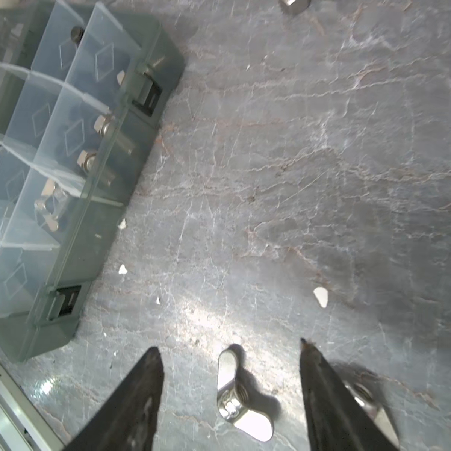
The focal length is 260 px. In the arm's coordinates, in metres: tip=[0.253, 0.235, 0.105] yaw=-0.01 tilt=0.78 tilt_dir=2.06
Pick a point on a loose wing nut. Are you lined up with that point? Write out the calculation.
Loose wing nut: at (240, 406)
Spot straight below the gripper: (284, 317)
Error right in the image ≈ -0.029 m
Error up in the image ≈ -0.052 m
Image right, in the arm's axes = (cos(yaw), sin(yaw)) = (cos(-0.01), sin(-0.01)) = (1.000, -0.010)
Image up, in the arm's axes = (-sin(yaw), cos(yaw)) = (0.010, 1.000)
Move = error right * image right + error up * image up = -0.029 * (1.000, -0.010) + (-0.052) * (0.010, 1.000) = (-0.030, -0.052) m
New position = tip + move = (0.253, 0.235) + (-0.030, -0.052) = (0.223, 0.183) m
Distance to move = sqrt((-0.030)^2 + (-0.052)^2) = 0.060 m
Lined up (within 0.02 m)? 0.060 >= 0.02, so no
